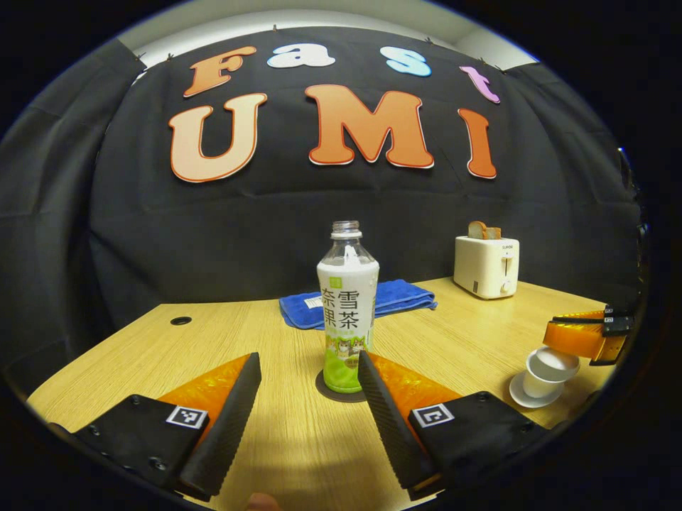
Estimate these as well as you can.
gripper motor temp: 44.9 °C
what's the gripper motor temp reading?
The gripper motor temp reads 44.9 °C.
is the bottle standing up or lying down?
The bottle is standing upright.
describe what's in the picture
A fisheye view of a wooden table with a green and white labelled bottle between two gripper fingers, a blue towel and a cream toaster with bread behind it, a white cup and saucer at right near another orange and black gripper part, and a black curtain with "Fast UMI" lettering at the back.
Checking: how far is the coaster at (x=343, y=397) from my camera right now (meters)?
0.220
